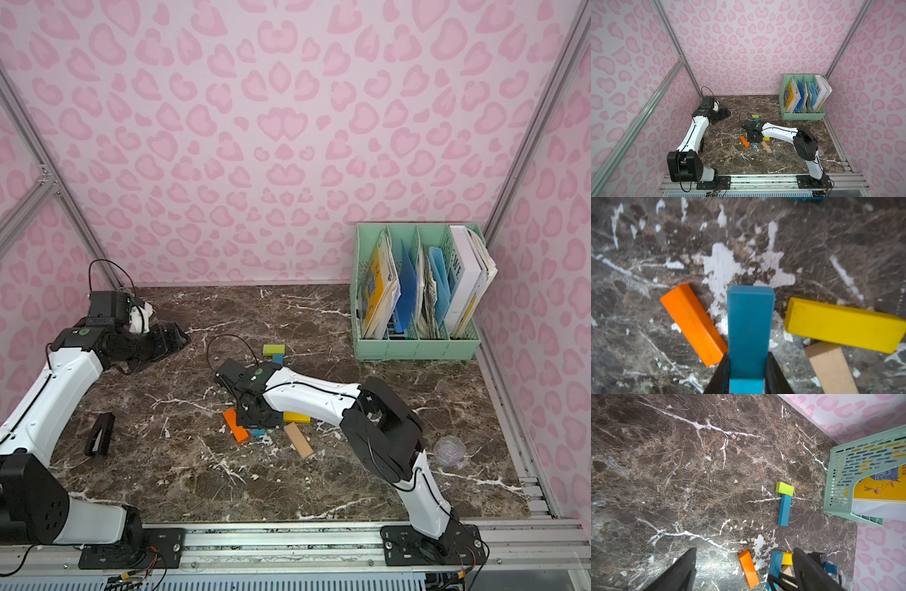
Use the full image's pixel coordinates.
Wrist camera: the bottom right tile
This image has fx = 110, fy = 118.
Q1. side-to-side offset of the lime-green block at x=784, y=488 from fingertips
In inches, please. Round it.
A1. 5 to the right

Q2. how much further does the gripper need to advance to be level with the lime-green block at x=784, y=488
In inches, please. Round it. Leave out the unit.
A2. 10

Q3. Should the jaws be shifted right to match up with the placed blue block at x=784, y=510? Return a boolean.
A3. True

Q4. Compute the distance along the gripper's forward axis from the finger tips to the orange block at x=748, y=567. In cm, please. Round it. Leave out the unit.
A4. 11

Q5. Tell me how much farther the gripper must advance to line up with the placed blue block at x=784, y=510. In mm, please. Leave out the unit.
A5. 218

